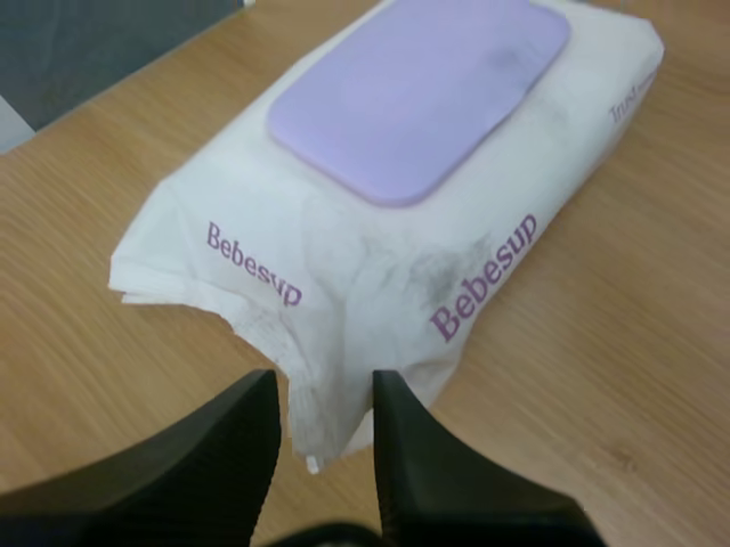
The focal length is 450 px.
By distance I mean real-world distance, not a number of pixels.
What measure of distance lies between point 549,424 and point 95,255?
0.711 feet

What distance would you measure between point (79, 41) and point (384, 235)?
0.23m

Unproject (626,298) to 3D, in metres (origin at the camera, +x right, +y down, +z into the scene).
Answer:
(0.111, 0.011, 0.193)

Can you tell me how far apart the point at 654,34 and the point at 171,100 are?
243 millimetres

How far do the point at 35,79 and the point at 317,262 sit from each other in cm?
22.1

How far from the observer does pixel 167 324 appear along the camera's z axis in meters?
0.20

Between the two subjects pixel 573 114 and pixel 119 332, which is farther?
pixel 119 332

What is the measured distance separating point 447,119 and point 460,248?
4.5 centimetres

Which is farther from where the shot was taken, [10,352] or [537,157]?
[10,352]

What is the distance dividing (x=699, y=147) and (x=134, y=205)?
0.966 ft

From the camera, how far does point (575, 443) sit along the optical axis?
16.8 centimetres

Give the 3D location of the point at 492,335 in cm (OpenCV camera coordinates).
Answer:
(5.0, 2.7, 18.8)

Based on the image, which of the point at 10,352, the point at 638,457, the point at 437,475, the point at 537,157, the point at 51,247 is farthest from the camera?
the point at 51,247

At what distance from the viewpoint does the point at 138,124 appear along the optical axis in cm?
25.0

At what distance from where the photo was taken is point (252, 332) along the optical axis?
0.500 feet

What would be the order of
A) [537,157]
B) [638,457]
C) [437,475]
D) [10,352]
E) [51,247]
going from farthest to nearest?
1. [51,247]
2. [10,352]
3. [638,457]
4. [537,157]
5. [437,475]

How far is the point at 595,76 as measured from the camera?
0.16 metres

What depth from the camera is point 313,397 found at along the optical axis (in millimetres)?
129

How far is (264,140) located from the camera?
145mm

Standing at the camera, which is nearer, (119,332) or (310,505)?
(310,505)

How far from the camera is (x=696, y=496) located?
6.24 inches

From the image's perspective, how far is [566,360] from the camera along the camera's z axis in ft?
0.60

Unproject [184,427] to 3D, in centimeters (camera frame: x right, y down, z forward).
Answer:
(-3.6, 2.9, 8.3)
